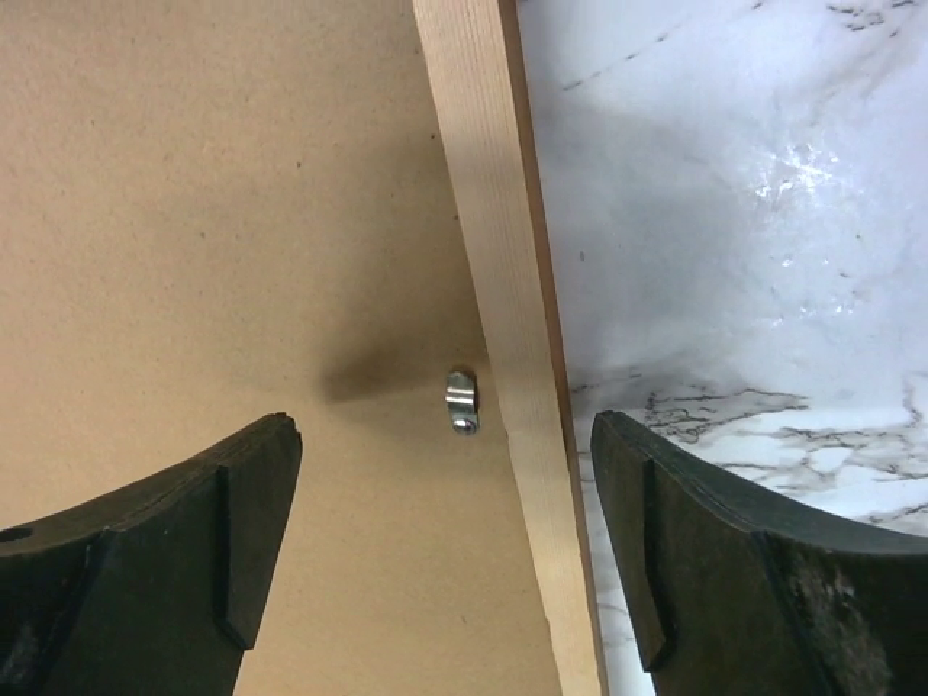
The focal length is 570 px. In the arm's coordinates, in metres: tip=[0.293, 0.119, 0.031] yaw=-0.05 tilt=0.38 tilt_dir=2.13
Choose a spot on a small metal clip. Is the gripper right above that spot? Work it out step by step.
Small metal clip: pixel (461, 402)
Going straight down, the gripper lands at: (451, 408)
Gap right in the picture ≈ 0.003 m
Gap up in the picture ≈ 0.003 m
Picture right, in the arm's axes = (cos(yaw), sin(yaw)) = (cos(-0.05), sin(-0.05)) = (0.999, -0.050)
Picture up, in the arm's axes = (-sin(yaw), cos(yaw)) = (0.050, 0.999)
Move = gap right × picture right + gap up × picture up = 0.003 × (0.999, -0.050) + 0.003 × (0.050, 0.999) = (0.003, 0.003) m
Target = tip + move = (0.293, 0.119) + (0.003, 0.003) = (0.296, 0.122) m
Length of the move = √(0.003² + 0.003²) = 0.004 m
Lined up (within 0.02 m)? 0.004 < 0.02, so yes
